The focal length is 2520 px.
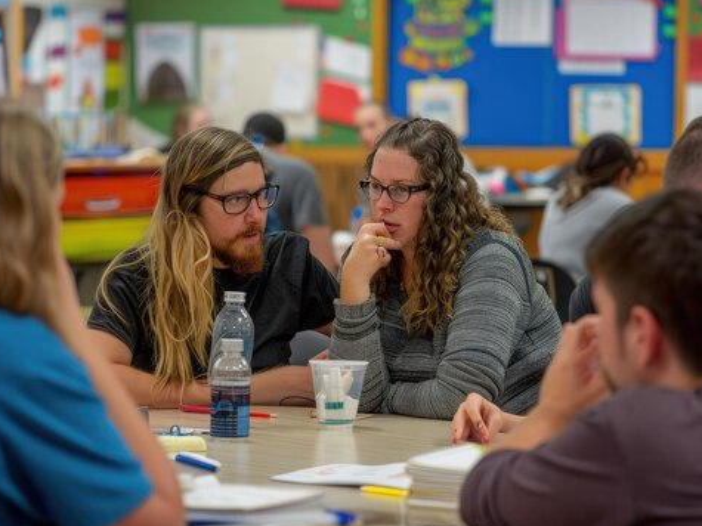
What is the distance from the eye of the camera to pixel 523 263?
217 inches

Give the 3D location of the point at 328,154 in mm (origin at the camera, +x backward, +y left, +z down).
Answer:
(-17029, 150, -733)

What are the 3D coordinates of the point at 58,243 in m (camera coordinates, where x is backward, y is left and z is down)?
(-3.19, 0.37, -0.03)

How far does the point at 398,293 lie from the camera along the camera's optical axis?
5.58 m

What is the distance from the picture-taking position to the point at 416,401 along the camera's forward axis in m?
5.24

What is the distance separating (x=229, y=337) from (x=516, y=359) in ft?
2.45

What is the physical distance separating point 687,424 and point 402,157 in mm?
2590

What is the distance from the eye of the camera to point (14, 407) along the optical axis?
293 centimetres

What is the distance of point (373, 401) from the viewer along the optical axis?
211 inches

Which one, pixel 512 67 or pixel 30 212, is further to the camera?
pixel 512 67

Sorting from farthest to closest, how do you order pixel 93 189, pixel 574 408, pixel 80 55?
1. pixel 80 55
2. pixel 93 189
3. pixel 574 408

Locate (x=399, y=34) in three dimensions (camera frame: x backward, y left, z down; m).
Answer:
(-17.03, -0.33, -1.54)

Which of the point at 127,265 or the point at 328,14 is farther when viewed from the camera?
the point at 328,14

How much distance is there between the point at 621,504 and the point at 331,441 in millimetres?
1698

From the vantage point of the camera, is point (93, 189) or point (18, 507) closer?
point (18, 507)

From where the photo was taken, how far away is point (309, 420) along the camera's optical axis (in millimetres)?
5142

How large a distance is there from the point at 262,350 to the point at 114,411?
2501 mm

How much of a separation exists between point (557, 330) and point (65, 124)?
1004 centimetres

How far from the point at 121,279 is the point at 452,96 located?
11511 mm

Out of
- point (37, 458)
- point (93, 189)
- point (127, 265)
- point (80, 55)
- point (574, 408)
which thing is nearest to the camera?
point (37, 458)

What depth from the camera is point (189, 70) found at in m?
17.5

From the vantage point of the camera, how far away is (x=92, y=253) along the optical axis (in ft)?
37.0

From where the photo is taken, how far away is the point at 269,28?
1727 cm
